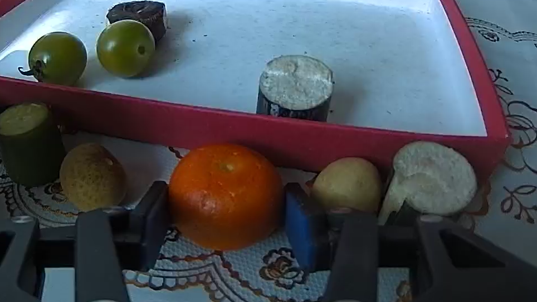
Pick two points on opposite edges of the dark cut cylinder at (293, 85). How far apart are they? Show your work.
Actual size ≈ 3.3 cm
Edges: (259, 82), (333, 90)
Size in the image = √((333 - 259)² + (90 - 82)²) = 74 px
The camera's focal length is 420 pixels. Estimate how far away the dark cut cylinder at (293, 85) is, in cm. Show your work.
Depth = focal length · actual size / size in the image = 420 · 3.3 / 74 = 18.7 cm
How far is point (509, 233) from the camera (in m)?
0.143
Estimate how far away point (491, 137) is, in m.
0.146
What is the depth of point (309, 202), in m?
0.115
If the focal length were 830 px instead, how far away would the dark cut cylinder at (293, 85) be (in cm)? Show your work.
Depth = focal length · actual size / size in the image = 830 · 3.3 / 74 = 37.0 cm
